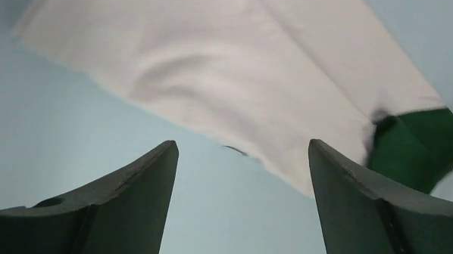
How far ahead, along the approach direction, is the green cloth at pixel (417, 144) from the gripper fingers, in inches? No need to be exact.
6 in
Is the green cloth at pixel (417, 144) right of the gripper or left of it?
right
